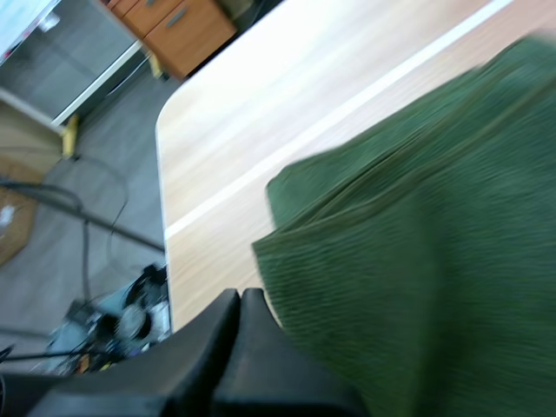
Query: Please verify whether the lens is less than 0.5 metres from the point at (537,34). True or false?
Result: true
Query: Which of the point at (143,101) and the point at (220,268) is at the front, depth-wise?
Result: the point at (220,268)
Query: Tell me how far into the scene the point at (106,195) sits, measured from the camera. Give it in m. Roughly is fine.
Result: 1.96 metres
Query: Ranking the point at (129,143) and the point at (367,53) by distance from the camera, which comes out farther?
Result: the point at (129,143)
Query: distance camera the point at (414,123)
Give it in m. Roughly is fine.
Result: 0.21 metres
